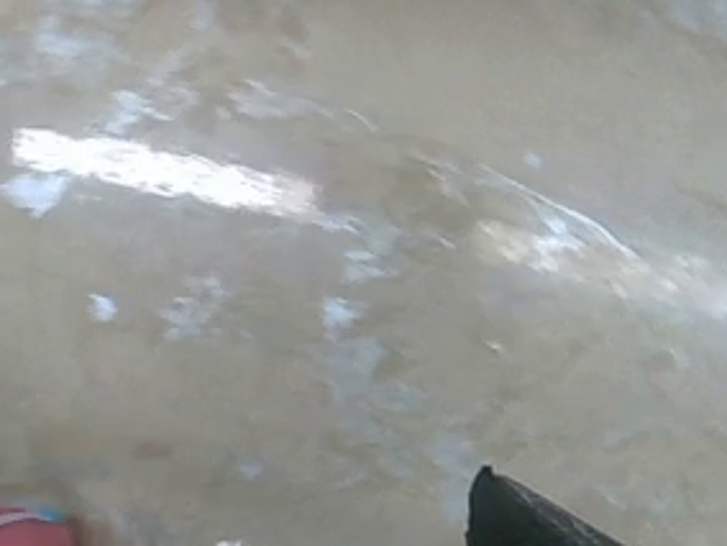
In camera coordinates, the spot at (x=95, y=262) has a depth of 320 mm.
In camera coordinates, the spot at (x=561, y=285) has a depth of 292 mm.
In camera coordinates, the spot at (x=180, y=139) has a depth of 321 mm.
